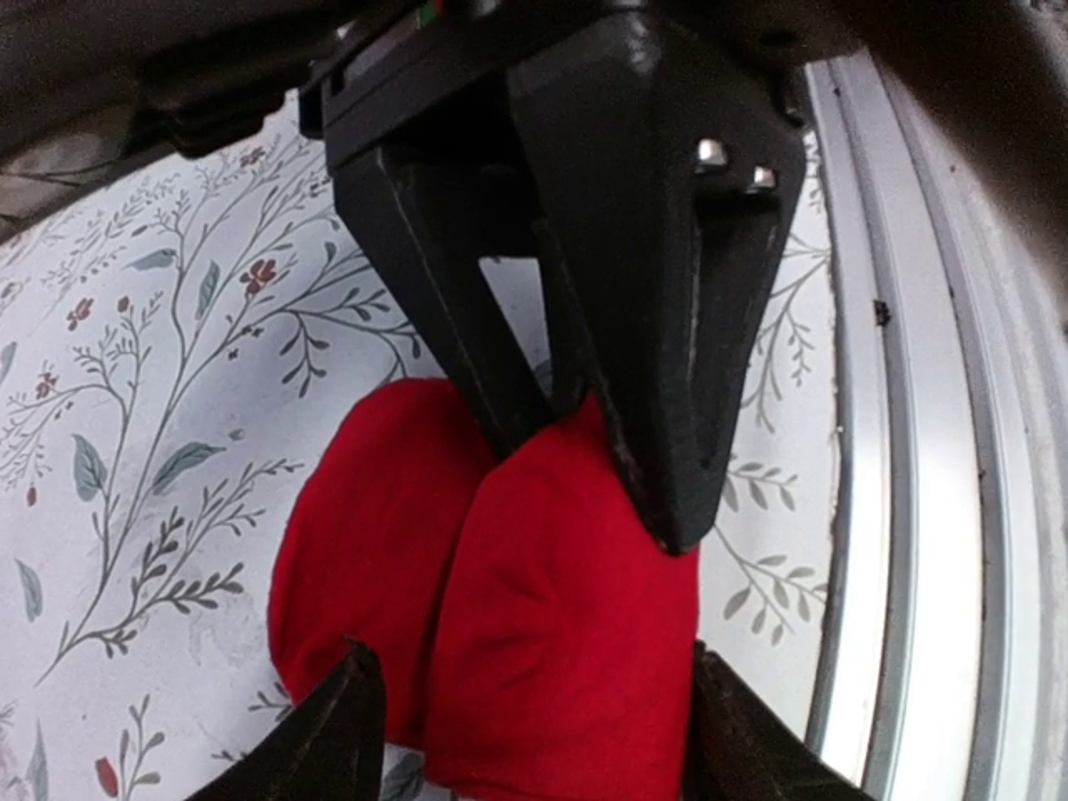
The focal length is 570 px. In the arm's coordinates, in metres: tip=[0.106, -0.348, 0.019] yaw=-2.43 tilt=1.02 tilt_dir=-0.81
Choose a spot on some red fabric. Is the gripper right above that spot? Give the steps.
Red fabric: pixel (561, 671)
Going straight down, the gripper lands at: (531, 680)
Gap right in the image ≈ 0.006 m
Gap up in the image ≈ 0.000 m
Image right, in the arm's axes = (cos(yaw), sin(yaw)) = (cos(-2.43), sin(-2.43)) = (-0.757, -0.653)
Image up, in the arm's axes = (-sin(yaw), cos(yaw)) = (0.653, -0.757)
Move = gap right × image right + gap up × image up = 0.006 × (-0.757, -0.653) + 0.000 × (0.653, -0.757) = (-0.005, -0.004) m
New position = tip + move = (0.106, -0.348) + (-0.005, -0.004) = (0.101, -0.352) m
Distance to move = √((-0.005)² + (-0.004)²) = 0.006 m
Lined up (within 0.02 m)? 0.006 < 0.02, so yes
